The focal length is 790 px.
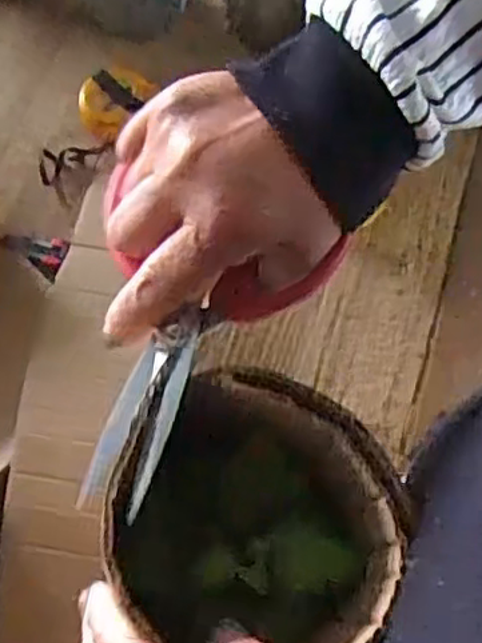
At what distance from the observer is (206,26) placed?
2.592ft

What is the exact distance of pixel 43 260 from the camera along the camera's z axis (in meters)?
0.752

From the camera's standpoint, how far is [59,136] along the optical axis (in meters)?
0.787

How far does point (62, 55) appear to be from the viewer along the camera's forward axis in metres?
0.771

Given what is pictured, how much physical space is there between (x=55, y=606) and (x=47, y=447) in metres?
0.115

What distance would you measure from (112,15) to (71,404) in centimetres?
42.2

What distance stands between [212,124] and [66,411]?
0.372 metres

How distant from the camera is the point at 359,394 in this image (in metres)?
0.717

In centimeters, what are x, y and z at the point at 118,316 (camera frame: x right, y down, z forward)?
(-5.2, -0.3, 33.5)

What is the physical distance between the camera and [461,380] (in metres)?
0.726

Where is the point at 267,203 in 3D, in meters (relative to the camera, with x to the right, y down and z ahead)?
(0.011, -0.048, 0.316)

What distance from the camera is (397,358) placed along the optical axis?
0.740m

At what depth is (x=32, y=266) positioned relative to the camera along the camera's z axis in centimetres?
74.9

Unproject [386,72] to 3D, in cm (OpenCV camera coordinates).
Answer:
(5.7, -9.8, 30.1)

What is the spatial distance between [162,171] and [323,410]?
11.9 centimetres

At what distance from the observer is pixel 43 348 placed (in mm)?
670

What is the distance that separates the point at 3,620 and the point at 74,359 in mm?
203

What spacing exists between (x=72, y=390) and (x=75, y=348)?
0.112 feet
